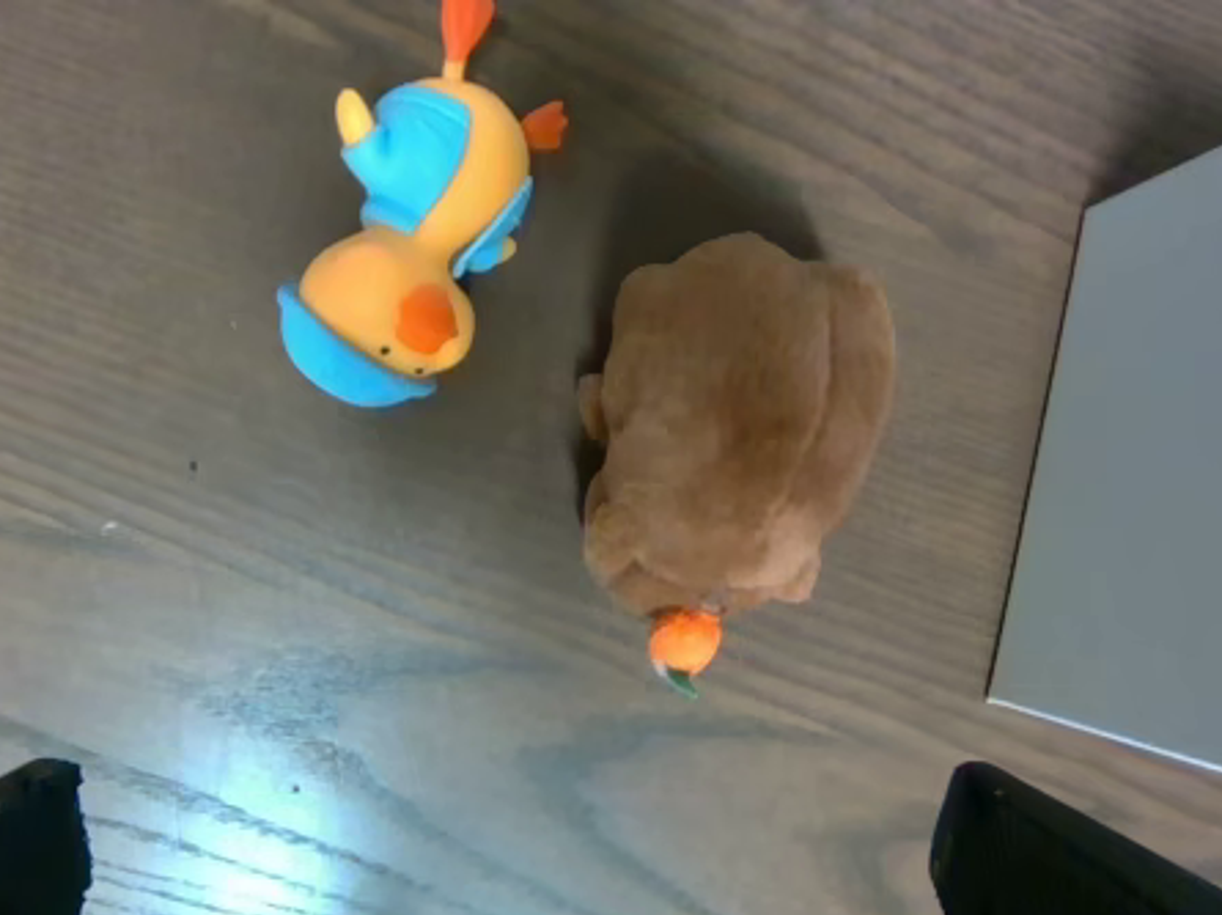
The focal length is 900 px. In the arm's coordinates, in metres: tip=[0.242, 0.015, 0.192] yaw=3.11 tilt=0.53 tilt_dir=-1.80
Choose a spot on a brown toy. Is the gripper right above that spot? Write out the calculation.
Brown toy: at (740, 394)
Going straight down, the gripper lands at: (422, 635)
Error right in the picture ≈ 0.075 m
Error up in the picture ≈ 0.068 m
Picture right, in the arm's axes = (cos(yaw), sin(yaw)) = (cos(3.11), sin(3.11)) = (-1.000, 0.032)
Picture up, in the arm's axes = (-sin(yaw), cos(yaw)) = (-0.032, -1.000)
Move = error right × picture right + error up × picture up = 0.075 × (-1.000, 0.032) + 0.068 × (-0.032, -1.000) = (-0.077, -0.066) m
New position = tip + move = (0.242, 0.015) + (-0.077, -0.066) = (0.165, -0.051) m
Distance to move = √((-0.077)² + (-0.066)²) = 0.101 m
Lined up (within 0.02 m)? 0.101 ≥ 0.02, so no
